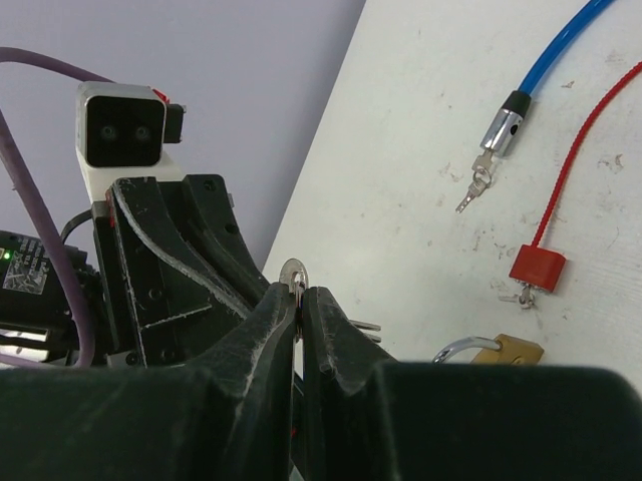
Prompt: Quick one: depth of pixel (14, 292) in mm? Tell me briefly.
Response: Seen from the camera, pixel (14, 292) lies at a depth of 250mm.

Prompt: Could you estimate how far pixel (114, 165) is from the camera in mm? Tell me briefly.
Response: Along the camera's viewing axis, pixel (114, 165) is 242mm out.

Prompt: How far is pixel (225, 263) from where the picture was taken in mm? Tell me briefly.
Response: In camera coordinates, pixel (225, 263) has a depth of 202mm.

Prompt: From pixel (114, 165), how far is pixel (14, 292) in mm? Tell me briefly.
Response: Pixel (14, 292) lies at a distance from pixel (114, 165) of about 98mm.

